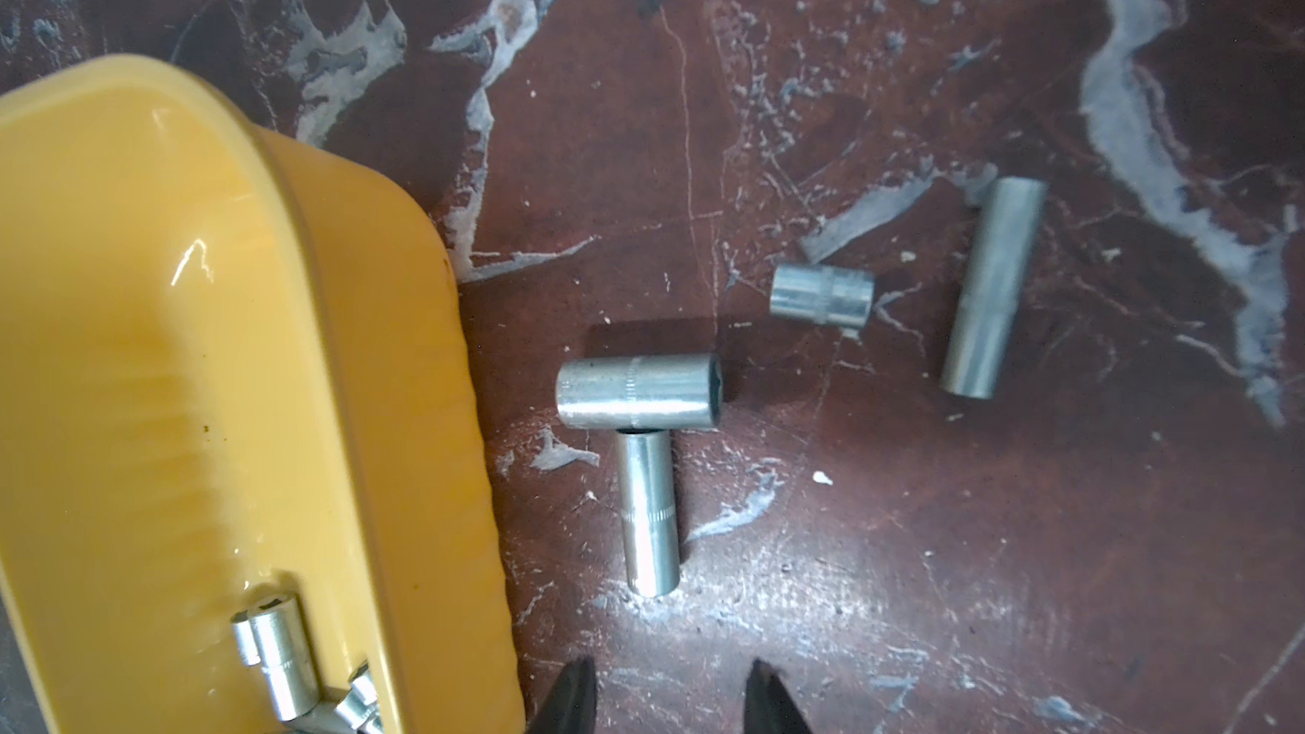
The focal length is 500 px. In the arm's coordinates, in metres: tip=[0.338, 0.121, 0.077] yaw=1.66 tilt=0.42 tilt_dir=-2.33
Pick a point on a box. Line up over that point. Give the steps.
Box: pixel (158, 352)
Spot straight below the gripper: (726, 540)
Offset right in the image ≈ -0.237 m
Offset up in the image ≈ 0.050 m
Image right, in the arm's axes = (cos(yaw), sin(yaw)) = (cos(1.66), sin(1.66)) = (-0.089, 0.996)
Image up, in the arm's axes = (-sin(yaw), cos(yaw)) = (-0.996, -0.089)
Move = offset right * image right + offset up * image up = -0.237 * (-0.089, 0.996) + 0.050 * (-0.996, -0.089) = (-0.029, -0.241) m
Target = tip + move = (0.338, 0.121) + (-0.029, -0.241) = (0.309, -0.120) m
Distance to move = sqrt((-0.029)^2 + (-0.241)^2) = 0.243 m
Lined up to begin with (within 0.02 m)? 0.243 >= 0.02, so no
